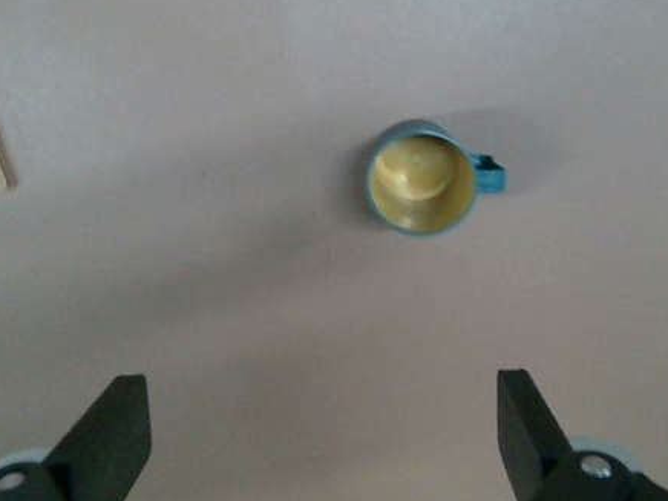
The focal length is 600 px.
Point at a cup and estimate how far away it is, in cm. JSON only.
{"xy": [425, 181], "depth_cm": 53.8}
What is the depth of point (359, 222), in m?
0.553
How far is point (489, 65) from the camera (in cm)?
51.8
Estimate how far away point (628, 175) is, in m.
0.531
